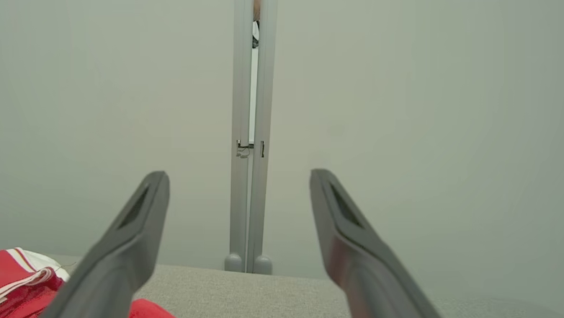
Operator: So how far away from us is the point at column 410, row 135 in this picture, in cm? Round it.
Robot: about 73 centimeters
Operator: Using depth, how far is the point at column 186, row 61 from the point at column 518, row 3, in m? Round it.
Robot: about 0.61 meters
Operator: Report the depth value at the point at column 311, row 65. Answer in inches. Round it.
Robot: about 28 inches
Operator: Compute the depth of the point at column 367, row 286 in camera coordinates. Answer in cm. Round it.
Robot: about 8 centimeters
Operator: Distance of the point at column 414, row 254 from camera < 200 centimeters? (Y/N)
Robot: Y
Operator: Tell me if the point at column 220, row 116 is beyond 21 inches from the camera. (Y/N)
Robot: Y
